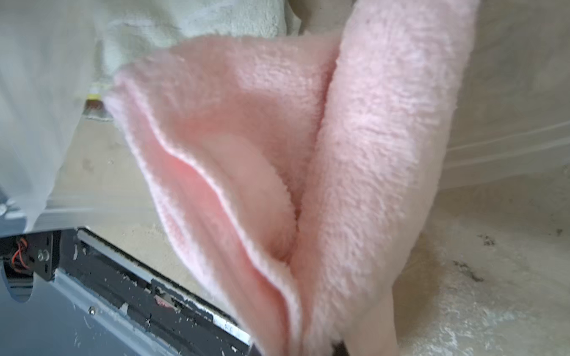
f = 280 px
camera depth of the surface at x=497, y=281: 16.5cm
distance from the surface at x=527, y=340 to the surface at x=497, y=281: 3.3cm
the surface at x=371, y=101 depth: 7.2cm
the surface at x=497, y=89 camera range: 15.4cm
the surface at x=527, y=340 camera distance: 16.1cm
